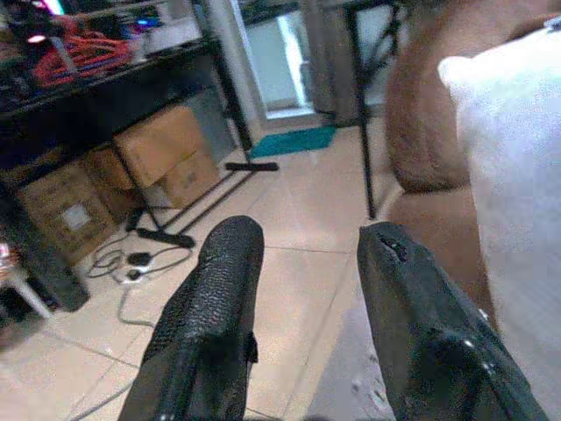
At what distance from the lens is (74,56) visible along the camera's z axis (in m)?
1.180

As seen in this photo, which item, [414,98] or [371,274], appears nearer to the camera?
[371,274]

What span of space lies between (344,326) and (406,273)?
1.688 feet

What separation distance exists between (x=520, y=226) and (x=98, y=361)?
1.148m

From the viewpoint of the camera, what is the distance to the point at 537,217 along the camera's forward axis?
235 millimetres

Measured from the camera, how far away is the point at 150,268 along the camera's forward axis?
1330 millimetres

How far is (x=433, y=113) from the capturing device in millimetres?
621

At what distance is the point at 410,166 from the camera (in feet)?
2.178

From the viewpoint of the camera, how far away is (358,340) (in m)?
0.505

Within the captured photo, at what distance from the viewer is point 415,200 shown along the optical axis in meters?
0.667

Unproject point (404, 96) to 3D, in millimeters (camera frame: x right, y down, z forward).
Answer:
(209, -201, 630)

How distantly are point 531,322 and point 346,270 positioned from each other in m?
0.859

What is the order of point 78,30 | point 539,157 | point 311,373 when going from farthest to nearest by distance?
point 78,30 → point 311,373 → point 539,157

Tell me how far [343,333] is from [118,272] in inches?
45.23

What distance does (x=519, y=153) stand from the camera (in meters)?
0.242

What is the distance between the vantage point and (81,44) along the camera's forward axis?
1.158m

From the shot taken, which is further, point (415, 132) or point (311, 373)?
point (311, 373)

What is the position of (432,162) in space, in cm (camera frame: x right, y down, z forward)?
(26.6, -8.7, 64.8)

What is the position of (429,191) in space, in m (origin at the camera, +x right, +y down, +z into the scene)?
(0.272, -0.036, 0.675)

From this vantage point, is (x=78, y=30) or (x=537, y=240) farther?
(x=78, y=30)

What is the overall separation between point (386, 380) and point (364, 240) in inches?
1.24

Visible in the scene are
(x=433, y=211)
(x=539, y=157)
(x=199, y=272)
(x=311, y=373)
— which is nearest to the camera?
(x=199, y=272)

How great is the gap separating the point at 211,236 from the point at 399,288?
0.042 meters
